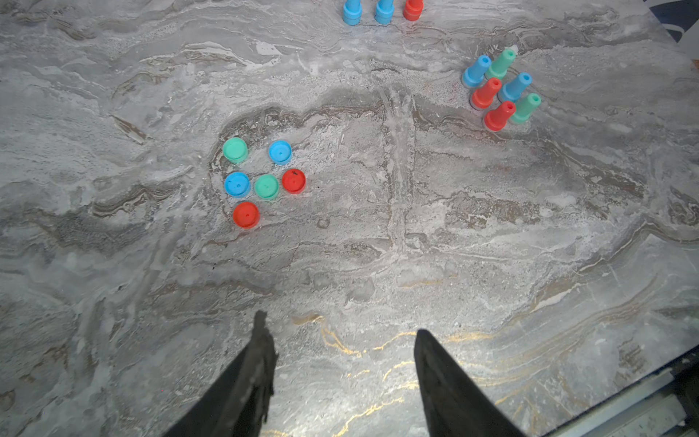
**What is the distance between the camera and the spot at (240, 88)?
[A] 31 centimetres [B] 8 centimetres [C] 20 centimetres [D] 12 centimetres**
A

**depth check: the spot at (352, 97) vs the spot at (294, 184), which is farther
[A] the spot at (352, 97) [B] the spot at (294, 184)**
A

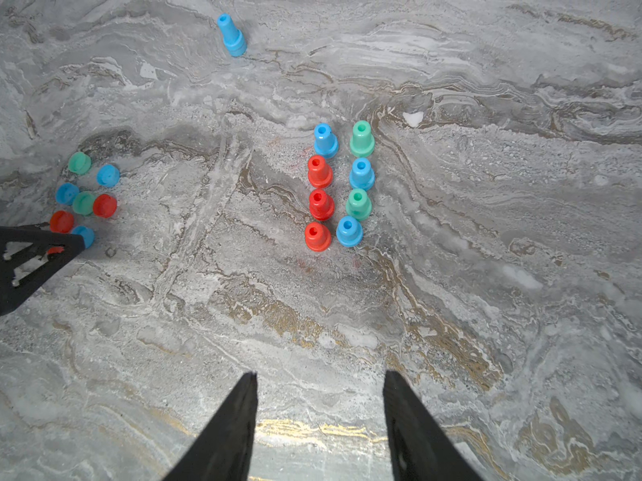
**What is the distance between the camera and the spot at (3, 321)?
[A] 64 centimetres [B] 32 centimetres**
B

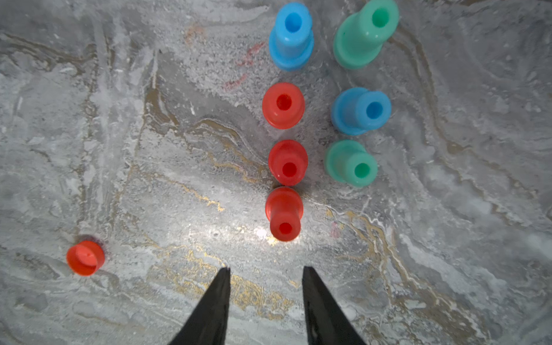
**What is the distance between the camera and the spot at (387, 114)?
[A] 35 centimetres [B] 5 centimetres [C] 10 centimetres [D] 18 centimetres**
C

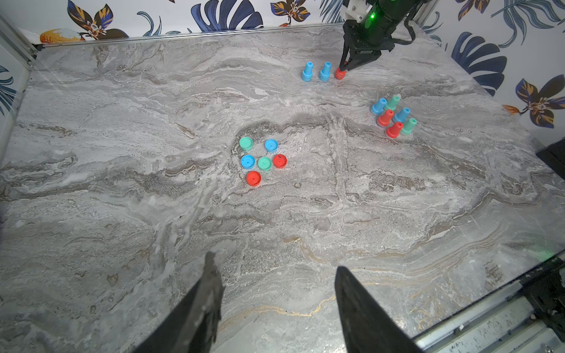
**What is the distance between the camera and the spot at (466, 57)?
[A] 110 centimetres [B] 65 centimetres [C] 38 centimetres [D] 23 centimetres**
B

